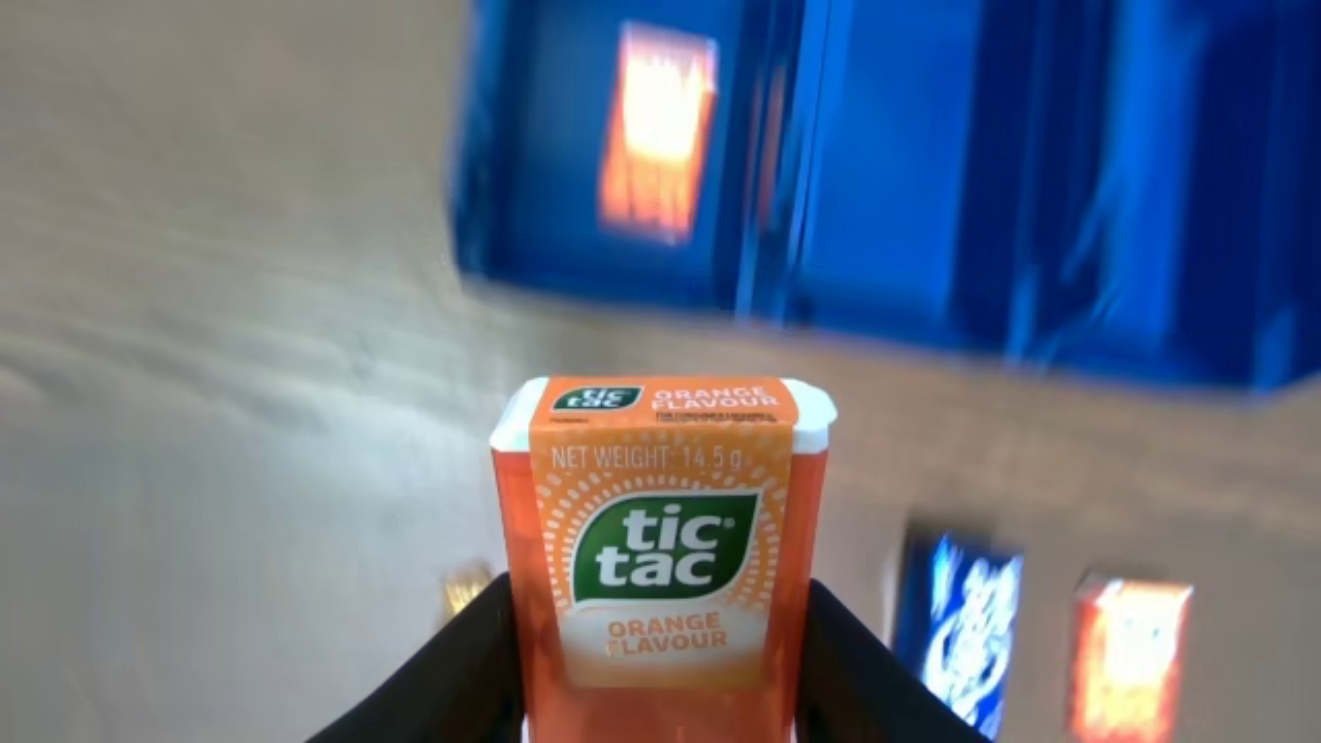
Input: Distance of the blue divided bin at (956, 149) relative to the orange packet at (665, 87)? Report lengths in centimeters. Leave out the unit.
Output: 12.2
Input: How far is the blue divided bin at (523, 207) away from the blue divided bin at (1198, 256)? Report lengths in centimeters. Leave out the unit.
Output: 26.8
